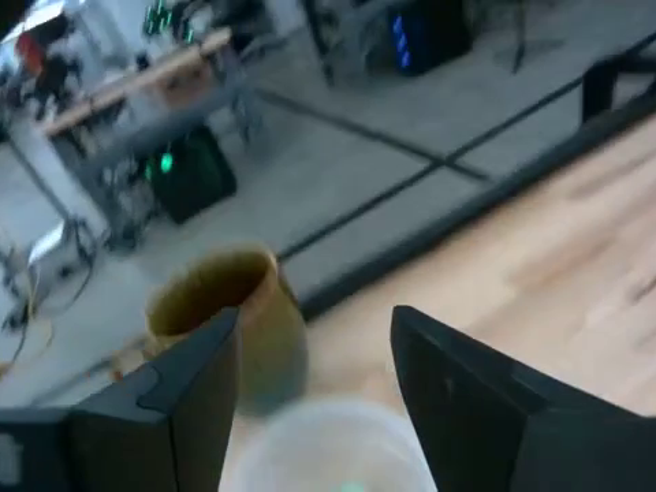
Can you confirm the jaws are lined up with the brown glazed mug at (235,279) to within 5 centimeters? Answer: No
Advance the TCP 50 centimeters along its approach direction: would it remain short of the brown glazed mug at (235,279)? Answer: No
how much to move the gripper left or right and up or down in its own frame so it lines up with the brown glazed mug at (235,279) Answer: 4.5 centimeters to the left / 8.3 centimeters down
